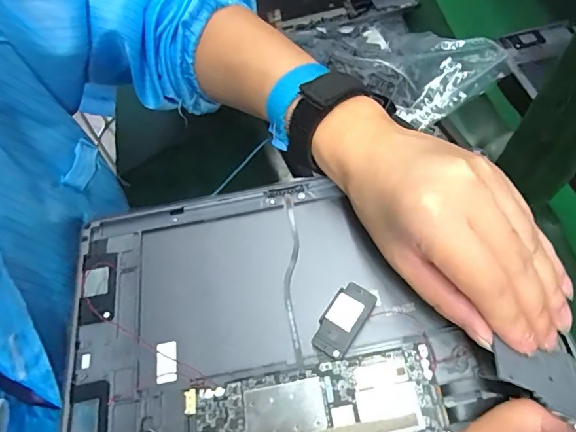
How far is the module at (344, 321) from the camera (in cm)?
24.1
